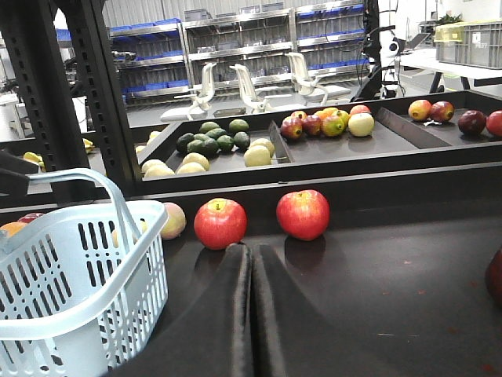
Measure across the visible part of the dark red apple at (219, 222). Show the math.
Actual span ≈ 9.7 cm
Edge pixels: (196, 234), (244, 211)
Apparent span = √((244 - 196)² + (234 - 211)²) = 53 px
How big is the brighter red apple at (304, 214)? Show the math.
Actual span ≈ 9.5 cm
Edge pixels: (277, 219), (329, 211)
Apparent span = √((329 - 277)² + (219 - 211)²) = 53 px
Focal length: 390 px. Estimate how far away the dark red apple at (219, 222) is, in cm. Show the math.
Distance from the camera = focal length × actual span / apparent span = 390 × 9.7 / 53 = 71.4 cm
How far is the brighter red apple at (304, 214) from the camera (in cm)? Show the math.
Distance from the camera = focal length × actual span / apparent span = 390 × 9.5 / 53 = 69.9 cm
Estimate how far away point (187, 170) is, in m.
0.988
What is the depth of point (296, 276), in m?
0.612
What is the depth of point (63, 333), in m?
0.339
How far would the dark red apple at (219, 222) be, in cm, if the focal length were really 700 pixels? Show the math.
Distance from the camera = focal length × actual span / apparent span = 700 × 9.7 / 53 = 128.1 cm
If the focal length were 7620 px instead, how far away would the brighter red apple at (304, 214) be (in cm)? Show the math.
Distance from the camera = focal length × actual span / apparent span = 7620 × 9.5 / 53 = 1365.8 cm
